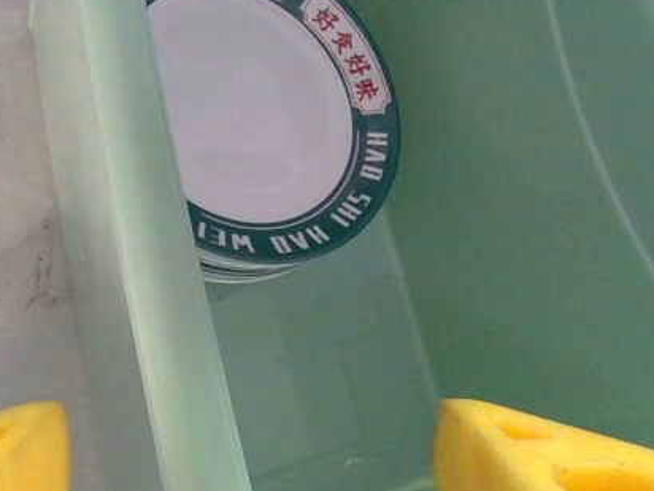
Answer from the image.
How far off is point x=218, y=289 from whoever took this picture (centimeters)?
32.9
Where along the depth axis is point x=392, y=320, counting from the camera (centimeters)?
39.2
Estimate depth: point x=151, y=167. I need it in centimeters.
12.6
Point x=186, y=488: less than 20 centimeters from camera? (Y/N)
Y
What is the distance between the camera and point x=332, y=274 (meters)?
0.375
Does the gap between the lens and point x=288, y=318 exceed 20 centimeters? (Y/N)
Y
